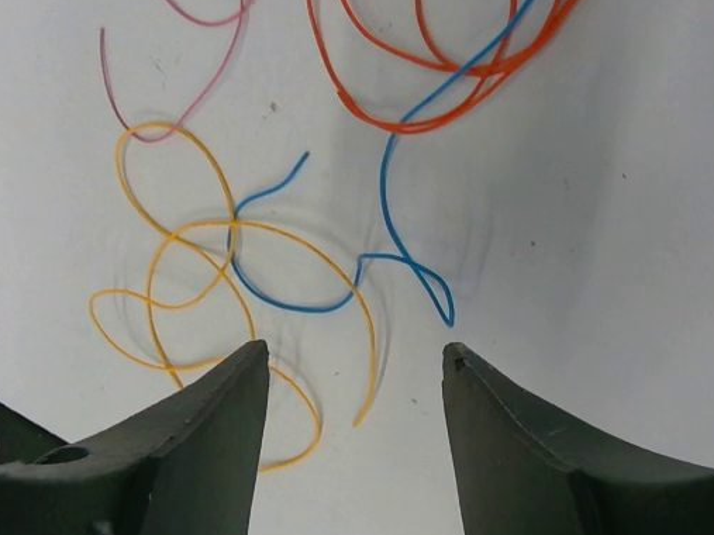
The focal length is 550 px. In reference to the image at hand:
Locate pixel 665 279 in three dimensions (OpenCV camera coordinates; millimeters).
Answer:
(107, 4, 189)

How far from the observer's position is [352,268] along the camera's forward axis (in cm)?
24.5

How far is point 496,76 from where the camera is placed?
0.200m

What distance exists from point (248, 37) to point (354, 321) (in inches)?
5.27

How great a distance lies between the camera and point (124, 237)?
0.306m

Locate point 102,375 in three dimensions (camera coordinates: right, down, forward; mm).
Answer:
(-160, 68, 342)

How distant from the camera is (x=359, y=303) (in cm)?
24.7

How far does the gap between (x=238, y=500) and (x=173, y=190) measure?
20.4 cm

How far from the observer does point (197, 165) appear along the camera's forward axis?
27.2 centimetres

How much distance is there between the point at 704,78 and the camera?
17.3 centimetres

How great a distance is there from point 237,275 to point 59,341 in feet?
0.534

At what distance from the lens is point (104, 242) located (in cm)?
31.4

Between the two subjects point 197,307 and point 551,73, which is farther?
point 197,307

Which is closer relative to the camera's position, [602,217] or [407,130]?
[602,217]

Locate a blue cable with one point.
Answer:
[402, 256]

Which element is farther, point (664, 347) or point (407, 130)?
point (407, 130)

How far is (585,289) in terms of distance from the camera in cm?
20.2

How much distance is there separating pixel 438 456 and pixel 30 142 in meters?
0.291
